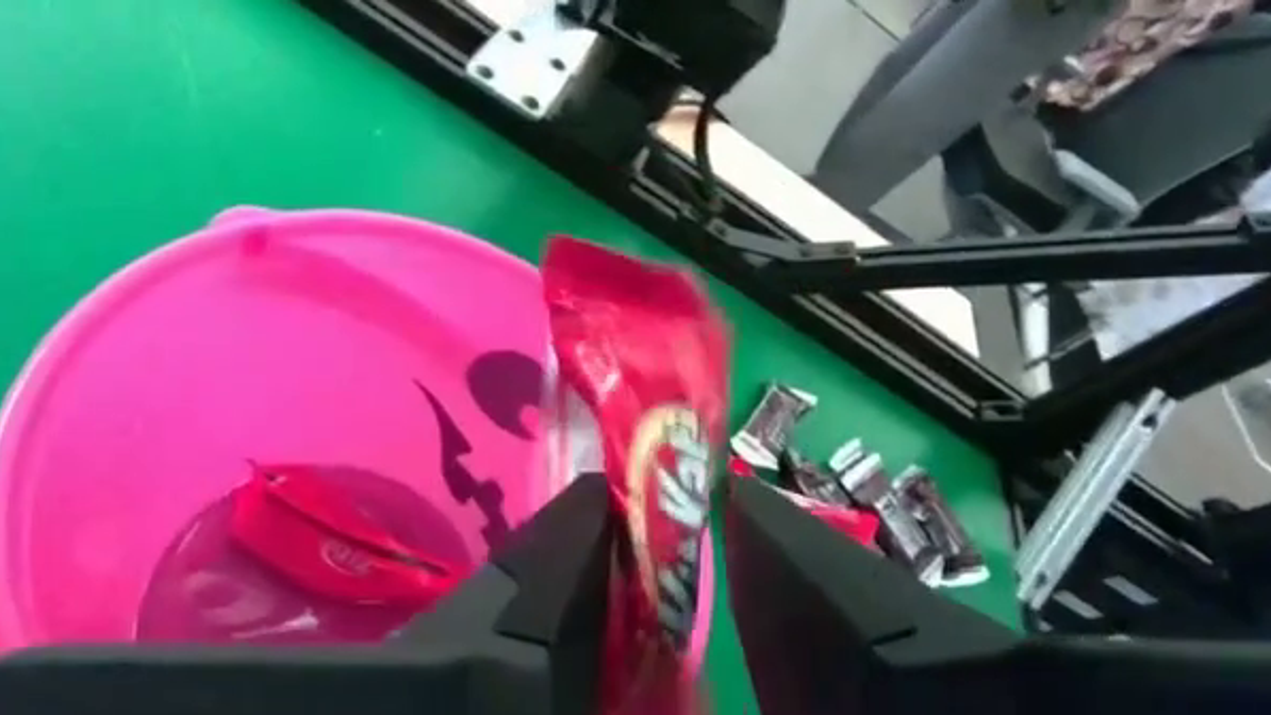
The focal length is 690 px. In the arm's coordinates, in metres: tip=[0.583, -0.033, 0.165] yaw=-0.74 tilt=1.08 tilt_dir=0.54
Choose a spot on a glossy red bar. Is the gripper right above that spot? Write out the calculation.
Glossy red bar: pixel (639, 511)
Going straight down, the gripper lands at: (674, 509)
Gap right in the image ≈ -0.012 m
Gap up in the image ≈ -0.009 m
Image right, in the arm's axes = (cos(yaw), sin(yaw)) = (cos(-0.74), sin(-0.74)) = (0.738, -0.674)
Image up, in the arm's axes = (-sin(yaw), cos(yaw)) = (0.674, 0.738)
Move = gap right × image right + gap up × image up = -0.012 × (0.738, -0.674) + (-0.009) × (0.674, 0.738) = (-0.015, 0.001) m
New position = tip + move = (0.583, -0.033) + (-0.015, 0.001) = (0.568, -0.032) m
Distance to move = √((-0.015)² + 0.001²) = 0.015 m
Lined up (within 0.02 m)? 0.015 < 0.02, so yes
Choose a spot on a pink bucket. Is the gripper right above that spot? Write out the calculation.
Pink bucket: pixel (245, 405)
Going straight down, the gripper lands at: (674, 509)
Gap right in the image ≈ -0.072 m
Gap up in the image ≈ 0.064 m
Image right, in the arm's axes = (cos(yaw), sin(yaw)) = (cos(-0.74), sin(-0.74)) = (0.738, -0.674)
Image up, in the arm's axes = (-sin(yaw), cos(yaw)) = (0.674, 0.738)
Move = gap right × image right + gap up × image up = -0.072 × (0.738, -0.674) + 0.064 × (0.674, 0.738) = (-0.010, 0.096) m
New position = tip + move = (0.583, -0.033) + (-0.010, 0.096) = (0.573, 0.063) m
Distance to move = √((-0.010)² + 0.096²) = 0.097 m
Lined up (within 0.02 m)? 0.097 ≥ 0.02, so no
